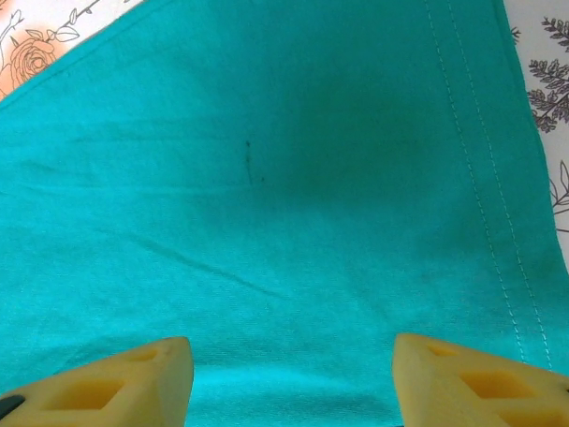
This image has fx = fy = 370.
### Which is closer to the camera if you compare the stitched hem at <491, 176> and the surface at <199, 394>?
The stitched hem at <491, 176> is closer to the camera.

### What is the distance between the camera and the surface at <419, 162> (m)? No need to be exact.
About 0.12 m.

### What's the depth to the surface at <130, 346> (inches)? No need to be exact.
Looks like 6 in.

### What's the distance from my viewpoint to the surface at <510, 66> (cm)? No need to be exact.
Depth: 11 cm.

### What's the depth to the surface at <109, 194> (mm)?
It's roughly 153 mm from the lens.

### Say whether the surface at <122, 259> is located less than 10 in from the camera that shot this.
yes

